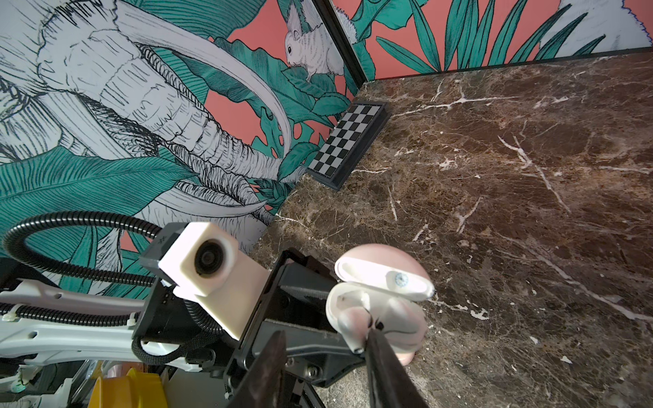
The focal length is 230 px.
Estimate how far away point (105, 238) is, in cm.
51.9
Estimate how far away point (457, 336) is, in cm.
31.9
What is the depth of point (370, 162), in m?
0.583
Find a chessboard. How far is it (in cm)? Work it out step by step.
Pixel: (352, 136)
Opposite edges: (320, 181), (376, 103)
Apparent span = √((376 − 320)² + (181 − 103)²) = 96 px
True span ≈ 25.2 cm
Distance = focal length × true span ÷ apparent span = 230 × 25.2 ÷ 96 = 60.4 cm
